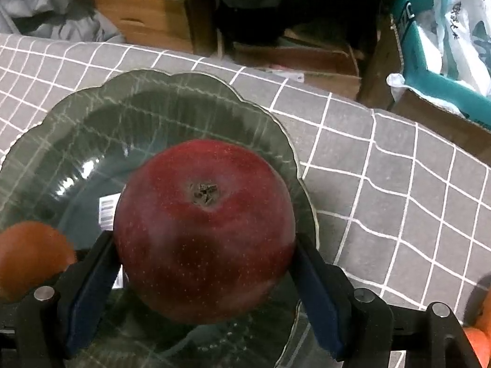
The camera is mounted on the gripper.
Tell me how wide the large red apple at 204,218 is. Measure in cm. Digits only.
6.3

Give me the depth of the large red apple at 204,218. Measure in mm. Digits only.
84

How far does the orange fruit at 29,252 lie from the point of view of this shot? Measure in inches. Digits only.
5.9

